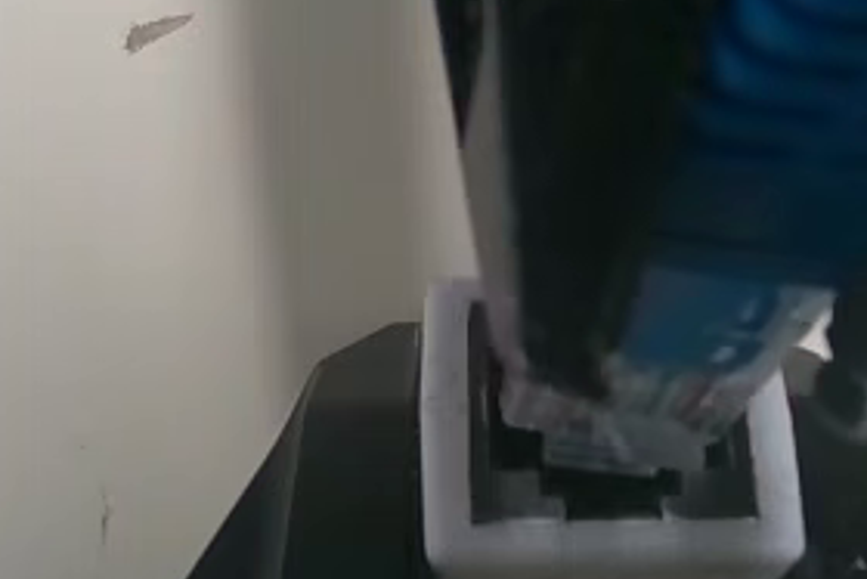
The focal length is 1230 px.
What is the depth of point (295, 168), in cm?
11.9
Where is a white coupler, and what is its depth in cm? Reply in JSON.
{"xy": [608, 546], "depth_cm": 6.5}
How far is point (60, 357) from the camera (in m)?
0.11
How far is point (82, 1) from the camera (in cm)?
12.8
